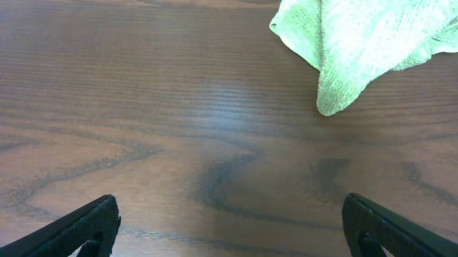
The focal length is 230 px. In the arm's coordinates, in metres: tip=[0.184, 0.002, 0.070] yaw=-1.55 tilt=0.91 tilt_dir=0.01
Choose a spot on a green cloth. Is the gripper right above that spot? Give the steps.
Green cloth: at (360, 38)
Where the gripper would land: (224, 228)
Error right in the image ≈ 0.107 m
Error up in the image ≈ 0.137 m
Image right, in the arm's axes = (cos(yaw), sin(yaw)) = (cos(-1.55), sin(-1.55)) = (0.021, -1.000)
Image up, in the arm's axes = (-sin(yaw), cos(yaw)) = (1.000, 0.021)
Move = error right × image right + error up × image up = 0.107 × (0.021, -1.000) + 0.137 × (1.000, 0.021) = (0.139, -0.104) m
Target = tip + move = (0.184, 0.002) + (0.139, -0.104) = (0.323, -0.102) m
Distance to move = √(0.139² + (-0.104)²) = 0.174 m
Lined up (within 0.02 m)? 0.174 ≥ 0.02, so no
